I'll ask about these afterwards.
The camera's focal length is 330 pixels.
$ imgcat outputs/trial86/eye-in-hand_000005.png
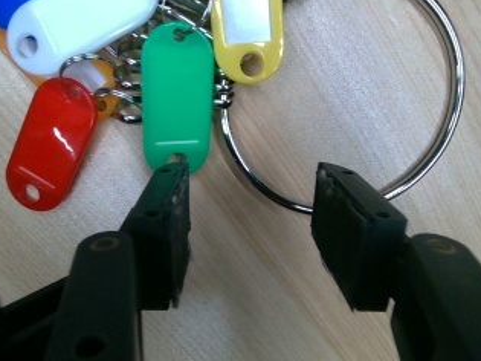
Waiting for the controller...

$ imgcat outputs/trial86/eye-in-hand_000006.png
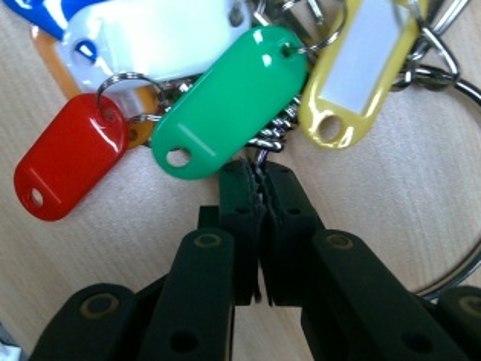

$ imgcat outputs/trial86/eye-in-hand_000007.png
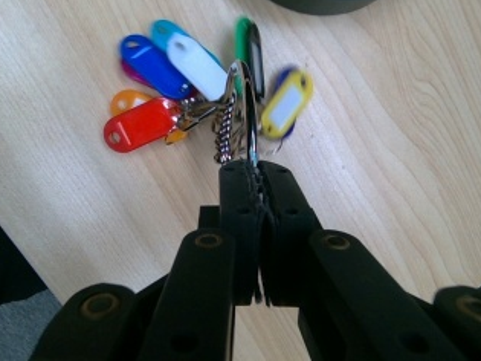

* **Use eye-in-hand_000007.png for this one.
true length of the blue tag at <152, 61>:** 5 cm
